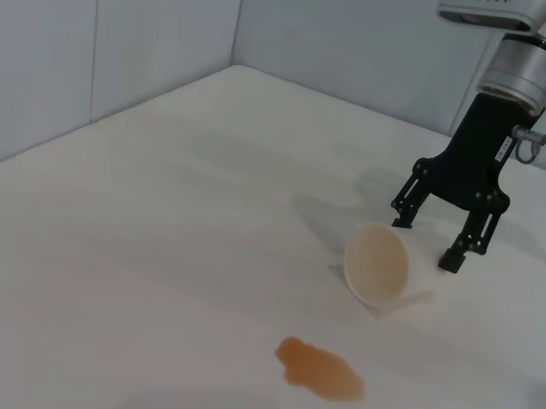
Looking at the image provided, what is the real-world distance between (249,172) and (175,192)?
0.349 ft

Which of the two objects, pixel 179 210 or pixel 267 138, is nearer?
pixel 179 210

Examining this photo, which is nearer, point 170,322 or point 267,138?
point 170,322

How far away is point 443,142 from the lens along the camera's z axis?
0.875 meters

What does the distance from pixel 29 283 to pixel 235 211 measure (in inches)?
8.40

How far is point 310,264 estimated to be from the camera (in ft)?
1.676

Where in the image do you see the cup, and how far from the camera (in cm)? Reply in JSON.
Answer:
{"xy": [382, 268], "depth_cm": 48.1}

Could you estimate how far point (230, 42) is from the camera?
0.919 metres

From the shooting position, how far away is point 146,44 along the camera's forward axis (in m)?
0.682

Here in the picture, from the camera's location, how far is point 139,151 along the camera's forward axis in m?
0.616

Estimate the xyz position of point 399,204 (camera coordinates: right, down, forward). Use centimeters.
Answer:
(12.2, 0.0, 53.5)

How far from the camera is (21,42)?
0.494 m

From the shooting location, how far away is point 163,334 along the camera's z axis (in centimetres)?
39.5

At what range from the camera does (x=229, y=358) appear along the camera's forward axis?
1.282 ft

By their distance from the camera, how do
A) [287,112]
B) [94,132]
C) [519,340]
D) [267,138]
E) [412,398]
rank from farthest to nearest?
[287,112] > [267,138] > [94,132] > [519,340] > [412,398]

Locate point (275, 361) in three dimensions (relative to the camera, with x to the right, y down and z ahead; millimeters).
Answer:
(2, 114, 399)

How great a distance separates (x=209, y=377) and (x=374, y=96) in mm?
640

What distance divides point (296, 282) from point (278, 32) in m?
0.549
